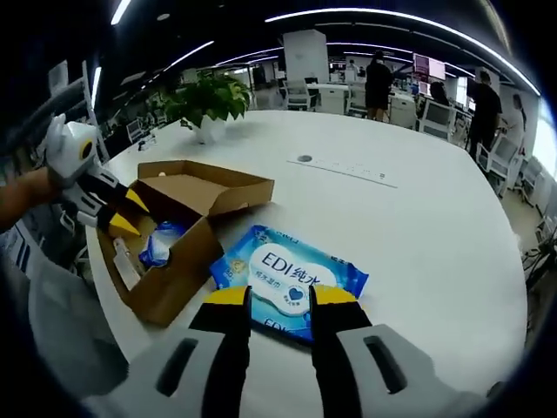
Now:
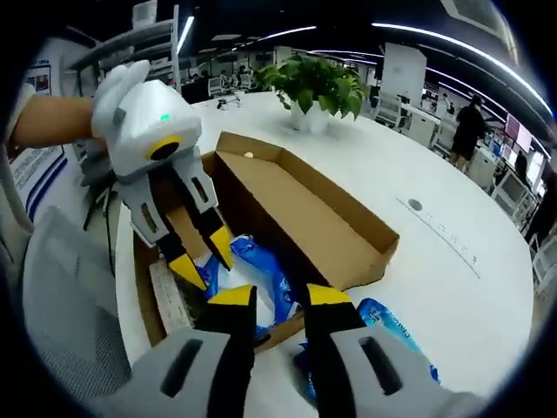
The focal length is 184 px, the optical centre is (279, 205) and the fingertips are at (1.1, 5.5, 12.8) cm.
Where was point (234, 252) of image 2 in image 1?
[158, 230]
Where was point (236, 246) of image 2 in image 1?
[160, 227]
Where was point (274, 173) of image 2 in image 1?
[181, 179]
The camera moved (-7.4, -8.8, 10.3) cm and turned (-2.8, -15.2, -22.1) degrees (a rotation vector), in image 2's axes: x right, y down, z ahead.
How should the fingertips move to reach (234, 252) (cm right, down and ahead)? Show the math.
Match in image 1: (158, 230)
Lens distortion: too large to triangulate
Estimated depth ≈ 20.2 cm
Right of the camera ≈ -5.1 cm
Down from the camera ≈ 5.4 cm
Offset = (right, down, depth) − fingertips = (-5.1, 5.4, 20.2) − (1.1, 5.5, 12.8) = (-6.2, -0.1, 7.4) cm
Would the fingertips close on that exact spot? no
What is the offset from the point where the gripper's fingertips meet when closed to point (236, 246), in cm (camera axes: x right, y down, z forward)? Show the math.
Match in image 1: (160, 227)
Lens distortion: too large to triangulate
Estimated depth ≈ 20.5 cm
Right of the camera ≈ -5.0 cm
Down from the camera ≈ 4.6 cm
Offset = (right, down, depth) − fingertips = (-5.0, 4.6, 20.5) − (1.1, 5.5, 12.8) = (-6.1, -0.9, 7.7) cm
Would the fingertips close on that exact spot? no
